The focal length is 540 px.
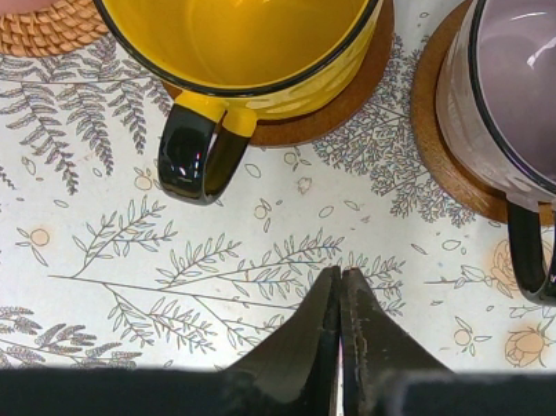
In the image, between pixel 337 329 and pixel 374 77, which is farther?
pixel 374 77

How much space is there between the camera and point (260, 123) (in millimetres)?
240

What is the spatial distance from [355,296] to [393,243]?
5.26 inches

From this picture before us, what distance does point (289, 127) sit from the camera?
0.781 feet

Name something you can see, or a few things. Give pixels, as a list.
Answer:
- dark coaster (340, 104)

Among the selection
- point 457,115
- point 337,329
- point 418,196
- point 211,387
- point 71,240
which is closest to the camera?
point 211,387

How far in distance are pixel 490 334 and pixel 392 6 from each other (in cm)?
15.6

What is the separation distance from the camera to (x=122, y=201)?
0.856 ft

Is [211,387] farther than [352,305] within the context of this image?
No

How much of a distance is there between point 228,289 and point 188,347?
0.034 metres

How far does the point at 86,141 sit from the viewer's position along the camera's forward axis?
0.262 metres

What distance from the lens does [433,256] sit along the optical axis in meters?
0.243

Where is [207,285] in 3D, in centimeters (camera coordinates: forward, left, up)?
(25.8, 3.2, -3.6)

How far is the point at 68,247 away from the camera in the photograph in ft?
0.870

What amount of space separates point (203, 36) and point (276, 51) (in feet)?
0.106

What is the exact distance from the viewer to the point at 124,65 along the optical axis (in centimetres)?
25.8

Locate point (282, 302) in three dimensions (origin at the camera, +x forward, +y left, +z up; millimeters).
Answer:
(253, -2, -44)

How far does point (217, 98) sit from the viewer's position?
157 mm
